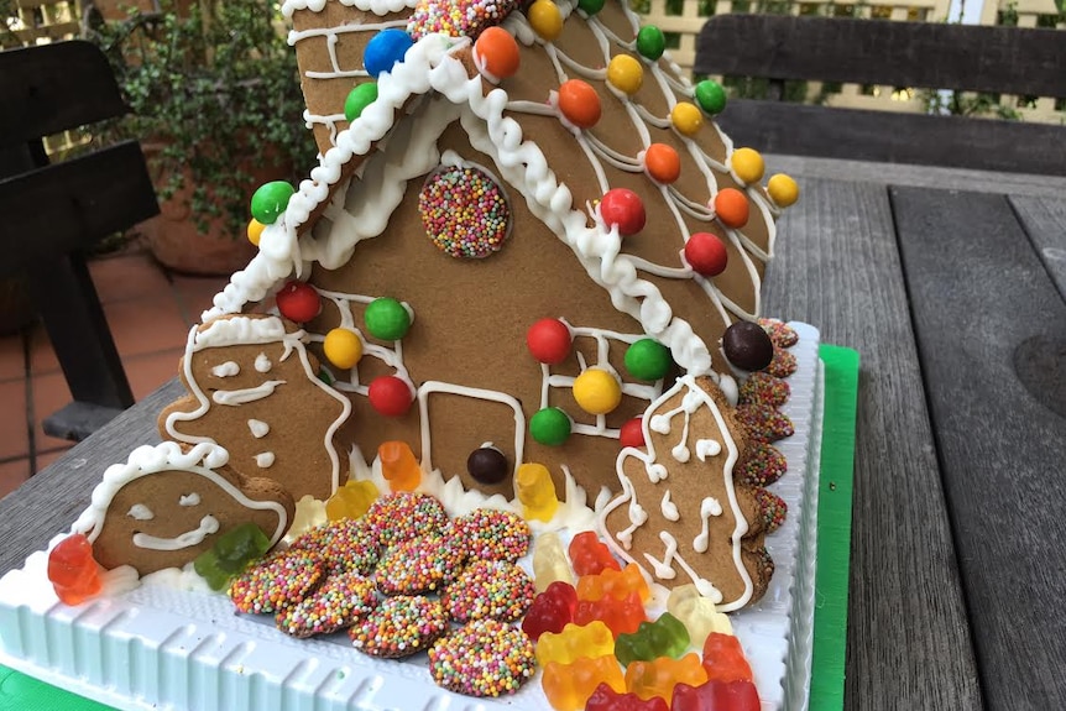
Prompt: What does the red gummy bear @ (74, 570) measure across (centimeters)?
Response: 1.4 cm

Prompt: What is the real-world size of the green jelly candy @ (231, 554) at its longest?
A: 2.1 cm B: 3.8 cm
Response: A

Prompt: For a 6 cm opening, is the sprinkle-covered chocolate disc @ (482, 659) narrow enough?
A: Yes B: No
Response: A

